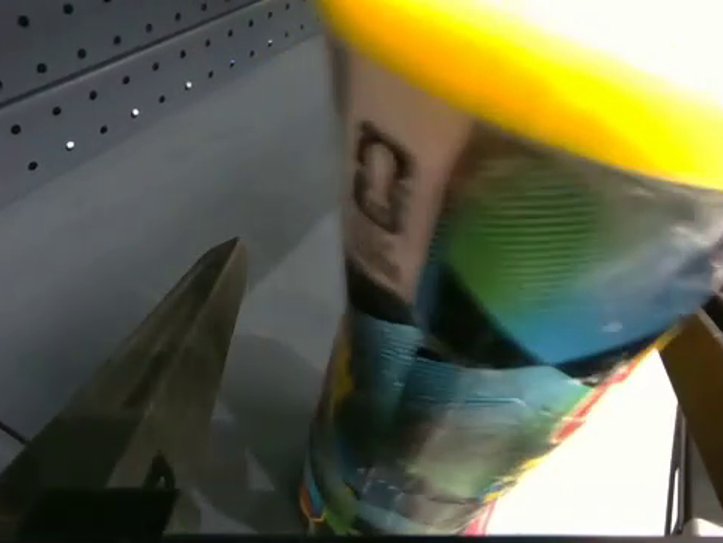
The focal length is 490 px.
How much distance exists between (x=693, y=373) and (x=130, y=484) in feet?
0.33

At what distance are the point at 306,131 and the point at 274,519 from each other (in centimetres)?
28.2

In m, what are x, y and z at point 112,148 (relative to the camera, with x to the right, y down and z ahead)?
(-0.168, -0.083, 0.354)

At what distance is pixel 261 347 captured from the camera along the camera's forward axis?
0.26m

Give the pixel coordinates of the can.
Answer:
(527, 302)

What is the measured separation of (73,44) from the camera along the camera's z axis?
0.31 metres

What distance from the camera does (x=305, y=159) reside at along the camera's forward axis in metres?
0.37

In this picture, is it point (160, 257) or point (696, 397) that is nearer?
point (696, 397)

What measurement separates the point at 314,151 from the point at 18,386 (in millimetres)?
233

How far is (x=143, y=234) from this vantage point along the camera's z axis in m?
0.30

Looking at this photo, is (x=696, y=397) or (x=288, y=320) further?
(x=288, y=320)

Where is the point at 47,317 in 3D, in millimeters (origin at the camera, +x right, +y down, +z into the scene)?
(-154, 23, 259)

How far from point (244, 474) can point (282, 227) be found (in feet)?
0.51

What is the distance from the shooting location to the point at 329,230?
32.1 centimetres

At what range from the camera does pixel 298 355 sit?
257 mm

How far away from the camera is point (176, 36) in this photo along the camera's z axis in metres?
0.38

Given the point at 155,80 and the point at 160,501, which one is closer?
the point at 160,501

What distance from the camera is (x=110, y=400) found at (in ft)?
0.26
